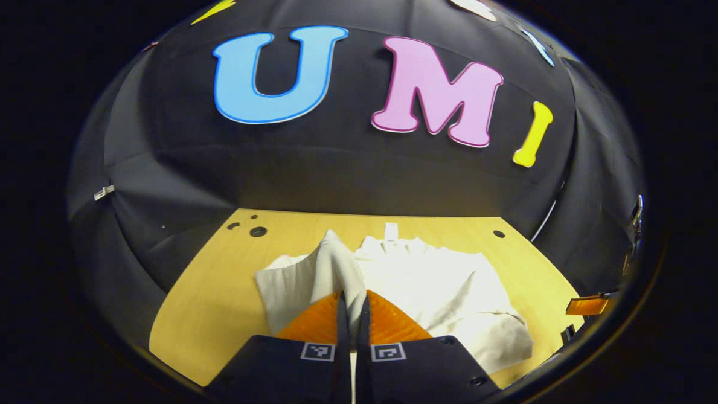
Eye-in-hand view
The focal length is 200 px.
Operator: How far does the surface at (x=450, y=191) lie from the point of view of this shot? Answer in a sentence.
Robot: From where the picture was taken, the surface at (x=450, y=191) is about 583 mm away.
Operator: How far does the surface at (x=205, y=201) lie from the point of view of this shot? Answer in a sentence.
Robot: From where the picture was taken, the surface at (x=205, y=201) is about 517 mm away.
Operator: How far does the surface at (x=363, y=192) lie from the point of view of this shot? Answer in a sentence.
Robot: From where the picture was taken, the surface at (x=363, y=192) is about 578 mm away.
Operator: How far does the surface at (x=366, y=117) lie from the point of view of this shot? Answer in a sentence.
Robot: From where the picture was taken, the surface at (x=366, y=117) is about 429 mm away.
Operator: How far does the surface at (x=464, y=310) lie from the point of view of this shot? Answer in a sentence.
Robot: From where the picture was taken, the surface at (x=464, y=310) is about 261 mm away.
Operator: How far does the surface at (x=325, y=211) lie from the point of view of this shot? Answer in a sentence.
Robot: From where the picture was taken, the surface at (x=325, y=211) is about 617 mm away.
Operator: If you stretched a string from the surface at (x=464, y=310) straight to the surface at (x=363, y=125), how long would it be? Answer in a sentence.
Robot: The straight-line distance between the surface at (x=464, y=310) and the surface at (x=363, y=125) is 506 mm.
